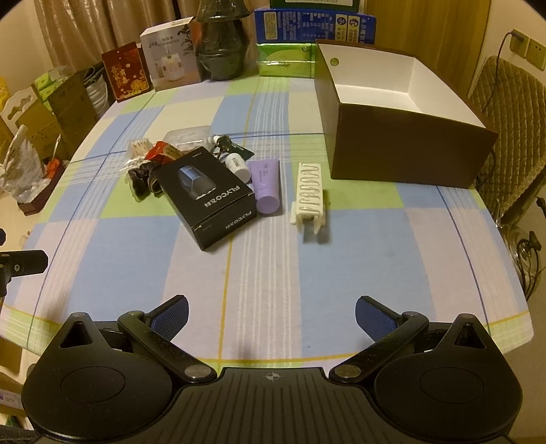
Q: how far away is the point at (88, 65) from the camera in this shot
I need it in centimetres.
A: 112.1 centimetres
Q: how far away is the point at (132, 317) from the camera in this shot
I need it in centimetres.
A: 8.2 centimetres
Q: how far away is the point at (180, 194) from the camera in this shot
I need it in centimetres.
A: 27.7 centimetres
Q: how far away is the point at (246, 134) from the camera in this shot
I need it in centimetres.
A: 41.3 centimetres
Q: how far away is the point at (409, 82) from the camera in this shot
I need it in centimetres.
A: 47.3 centimetres
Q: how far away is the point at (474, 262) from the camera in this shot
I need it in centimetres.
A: 24.9 centimetres
